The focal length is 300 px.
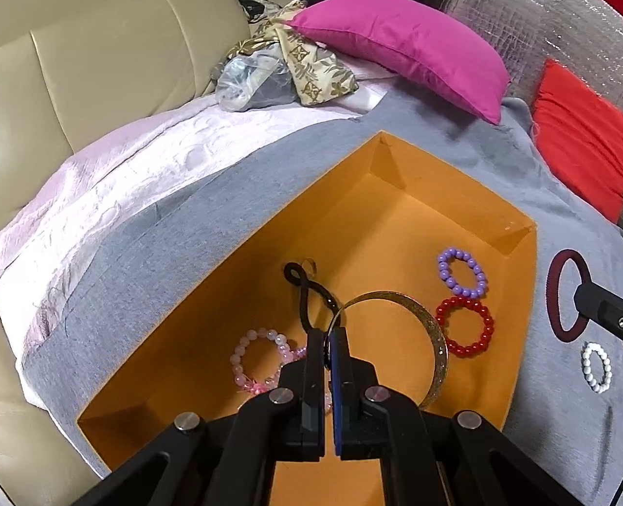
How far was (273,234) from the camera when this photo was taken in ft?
0.70

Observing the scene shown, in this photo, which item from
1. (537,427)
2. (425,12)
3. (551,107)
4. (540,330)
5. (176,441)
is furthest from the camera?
(551,107)

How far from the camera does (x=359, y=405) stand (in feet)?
0.25

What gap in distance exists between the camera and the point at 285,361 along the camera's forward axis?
0.19m

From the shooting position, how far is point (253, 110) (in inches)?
17.89

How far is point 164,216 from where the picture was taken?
0.27 metres

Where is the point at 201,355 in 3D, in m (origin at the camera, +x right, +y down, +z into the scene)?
(-0.078, 0.072, 0.191)

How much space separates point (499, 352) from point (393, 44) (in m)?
0.44

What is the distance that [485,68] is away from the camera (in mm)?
351

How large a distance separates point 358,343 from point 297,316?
50 millimetres

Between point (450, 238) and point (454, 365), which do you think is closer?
point (454, 365)

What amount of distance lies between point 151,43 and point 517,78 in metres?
0.98

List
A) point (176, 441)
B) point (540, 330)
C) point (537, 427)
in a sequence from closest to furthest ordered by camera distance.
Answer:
point (176, 441)
point (537, 427)
point (540, 330)

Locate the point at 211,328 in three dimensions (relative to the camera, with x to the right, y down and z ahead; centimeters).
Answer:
(-7.1, 5.3, 20.0)

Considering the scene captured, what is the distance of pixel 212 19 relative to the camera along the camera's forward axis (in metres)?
0.42

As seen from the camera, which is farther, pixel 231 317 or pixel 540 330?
pixel 540 330

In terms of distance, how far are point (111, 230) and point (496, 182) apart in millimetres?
530

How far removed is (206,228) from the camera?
0.27m

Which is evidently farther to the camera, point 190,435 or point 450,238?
point 450,238

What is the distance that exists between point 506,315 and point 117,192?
1.387ft

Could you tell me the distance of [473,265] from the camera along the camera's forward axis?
267 mm

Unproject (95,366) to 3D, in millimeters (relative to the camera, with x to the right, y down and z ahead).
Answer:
(-174, 89, 181)

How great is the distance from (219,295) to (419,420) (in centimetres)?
15.5
